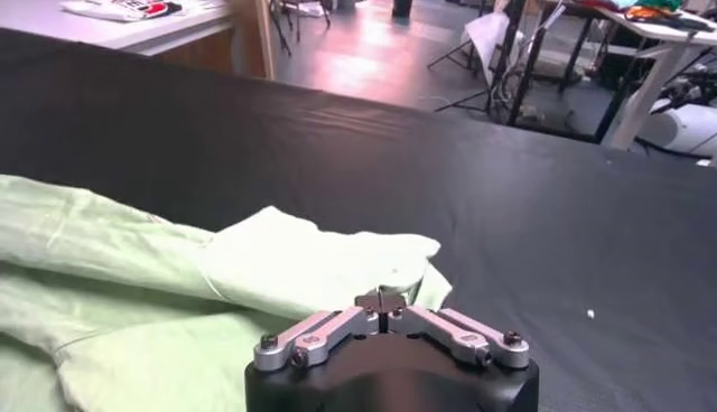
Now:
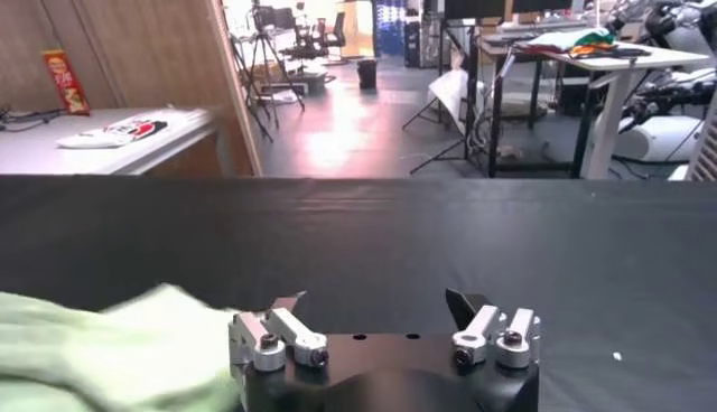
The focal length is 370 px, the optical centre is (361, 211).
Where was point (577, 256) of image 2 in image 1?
[577, 217]
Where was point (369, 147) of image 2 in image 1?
[389, 80]
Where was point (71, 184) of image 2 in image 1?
[72, 51]
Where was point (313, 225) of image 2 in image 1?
[317, 138]
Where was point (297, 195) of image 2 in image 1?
[307, 105]
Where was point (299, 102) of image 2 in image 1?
[325, 17]
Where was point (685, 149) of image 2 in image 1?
[711, 144]
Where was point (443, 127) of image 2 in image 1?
[470, 73]
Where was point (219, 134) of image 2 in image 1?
[235, 32]
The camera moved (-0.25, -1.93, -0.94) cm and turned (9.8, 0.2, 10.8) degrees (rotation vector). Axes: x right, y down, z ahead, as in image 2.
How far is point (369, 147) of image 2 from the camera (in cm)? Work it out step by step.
Same point in image 1: (389, 80)
Lens distortion: small
Without the rotation = (389, 80) rotated by (-9.8, -0.2, -10.8) degrees = (368, 145)
Parallax in y = 145 - 147 = -2 px, too small to triangulate
Depth by eye ≈ 312.2 cm
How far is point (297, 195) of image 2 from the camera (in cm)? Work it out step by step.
Same point in image 1: (307, 105)
Lens distortion: small
Without the rotation = (307, 105) rotated by (-9.8, -0.2, -10.8) degrees = (295, 182)
Parallax in y = 182 - 195 = -13 px
Pixels from centre = 182 - 211 = -29 px
Depth = (focal length * move down - pixels from centre * move ahead) / parallax = (370 * (-1.93) - (-29) * (-0.94)) / (-13) = (-714.1 - 27.26) / (-13) = -741.36 / (-13) = 57.0 cm
